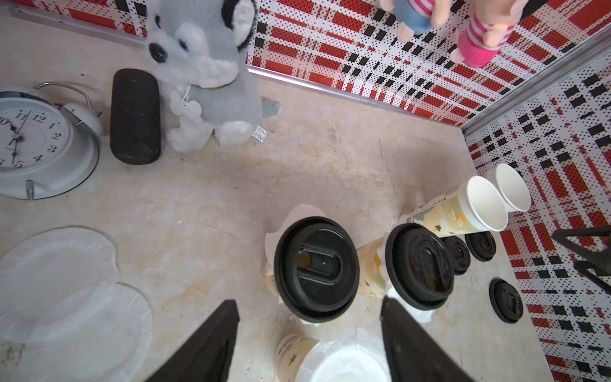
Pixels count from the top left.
From the camera's view, relative to the cup, the husky plush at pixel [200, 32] is on the left.
The cup is the target; the vertical direction the husky plush needs to travel in the image is down.
